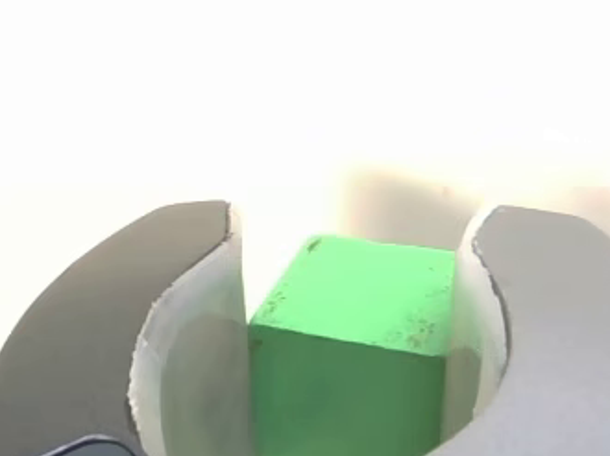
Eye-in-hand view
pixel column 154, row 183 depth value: 24.2cm
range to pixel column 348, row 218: 22.7cm
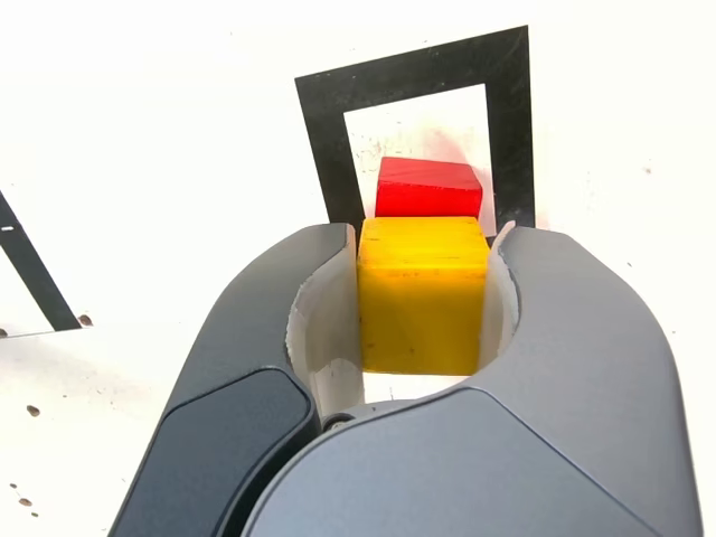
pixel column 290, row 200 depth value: 21.4cm
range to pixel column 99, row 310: 25.9cm
